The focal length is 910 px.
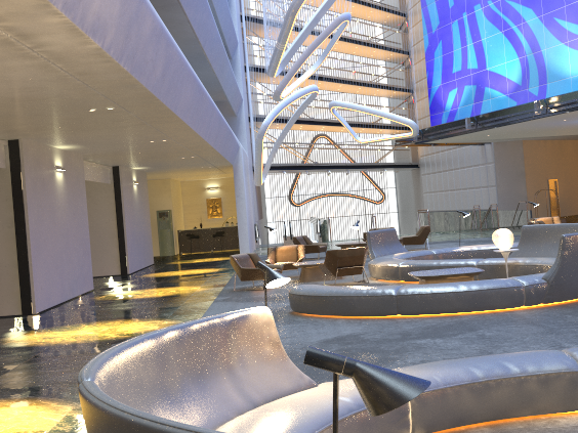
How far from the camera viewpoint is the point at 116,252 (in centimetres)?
2836

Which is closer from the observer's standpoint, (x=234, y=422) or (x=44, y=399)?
(x=234, y=422)

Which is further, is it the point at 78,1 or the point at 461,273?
the point at 461,273

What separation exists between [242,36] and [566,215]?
67.3ft

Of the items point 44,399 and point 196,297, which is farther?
point 196,297

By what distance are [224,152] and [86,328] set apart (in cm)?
1438

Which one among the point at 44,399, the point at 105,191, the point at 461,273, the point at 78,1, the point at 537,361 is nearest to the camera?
the point at 537,361

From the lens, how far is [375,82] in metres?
57.8

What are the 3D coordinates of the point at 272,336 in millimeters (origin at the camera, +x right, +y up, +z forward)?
(-118, -826, 6265)

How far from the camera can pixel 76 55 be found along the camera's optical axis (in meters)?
9.54

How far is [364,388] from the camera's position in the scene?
230cm

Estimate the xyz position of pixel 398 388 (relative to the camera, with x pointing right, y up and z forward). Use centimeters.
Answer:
(27, -43, 227)

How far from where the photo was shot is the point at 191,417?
5.25 meters

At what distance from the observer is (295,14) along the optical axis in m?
25.8

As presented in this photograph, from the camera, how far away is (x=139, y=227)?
102 ft

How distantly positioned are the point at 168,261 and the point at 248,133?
433 inches

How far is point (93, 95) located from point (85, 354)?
3.61 metres

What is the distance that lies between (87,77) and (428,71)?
33.8 meters

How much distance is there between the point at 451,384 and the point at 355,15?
55813 mm

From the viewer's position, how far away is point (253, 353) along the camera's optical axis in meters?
6.11

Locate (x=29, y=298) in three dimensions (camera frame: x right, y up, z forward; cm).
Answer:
(-505, -159, 1750)

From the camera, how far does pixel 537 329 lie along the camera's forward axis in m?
10.8

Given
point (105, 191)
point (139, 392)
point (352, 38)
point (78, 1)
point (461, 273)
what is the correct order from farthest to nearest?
point (352, 38)
point (105, 191)
point (461, 273)
point (78, 1)
point (139, 392)
